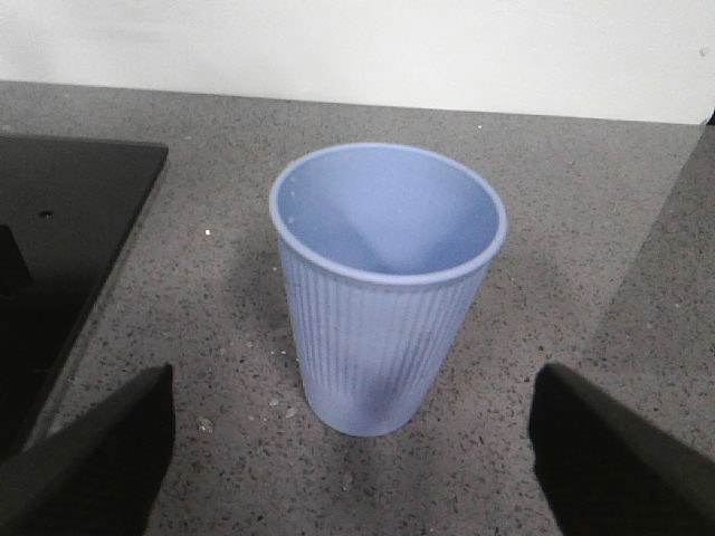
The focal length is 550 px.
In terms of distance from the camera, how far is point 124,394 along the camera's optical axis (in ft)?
0.303

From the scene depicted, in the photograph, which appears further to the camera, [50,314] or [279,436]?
[50,314]

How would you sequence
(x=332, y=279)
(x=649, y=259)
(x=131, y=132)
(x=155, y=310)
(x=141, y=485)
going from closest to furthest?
(x=141, y=485)
(x=332, y=279)
(x=155, y=310)
(x=649, y=259)
(x=131, y=132)

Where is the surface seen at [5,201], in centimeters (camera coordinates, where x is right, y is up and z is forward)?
(-21.6, 3.3, 33.4)

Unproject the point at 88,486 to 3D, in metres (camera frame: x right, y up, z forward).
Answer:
(-0.036, -0.031, 0.073)

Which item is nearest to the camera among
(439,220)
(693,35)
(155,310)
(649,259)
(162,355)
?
(439,220)

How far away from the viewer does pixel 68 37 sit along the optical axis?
0.441 meters

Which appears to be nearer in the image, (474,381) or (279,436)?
(279,436)

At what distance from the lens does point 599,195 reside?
16.10 inches

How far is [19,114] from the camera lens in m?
0.420

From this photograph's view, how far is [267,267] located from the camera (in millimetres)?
316

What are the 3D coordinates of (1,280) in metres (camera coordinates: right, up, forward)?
(-0.185, -0.012, 0.283)

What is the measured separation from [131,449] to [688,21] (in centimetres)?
53.2

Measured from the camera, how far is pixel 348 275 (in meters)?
0.161

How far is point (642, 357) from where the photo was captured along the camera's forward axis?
0.945 ft

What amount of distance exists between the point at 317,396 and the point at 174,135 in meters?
0.271

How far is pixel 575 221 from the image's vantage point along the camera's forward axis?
38.2cm

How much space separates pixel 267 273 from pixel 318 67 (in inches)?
9.18

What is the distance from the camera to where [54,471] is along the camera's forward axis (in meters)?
0.070

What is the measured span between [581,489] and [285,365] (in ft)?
0.615

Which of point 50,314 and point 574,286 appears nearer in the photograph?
point 50,314

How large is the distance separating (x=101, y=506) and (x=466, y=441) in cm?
18.9
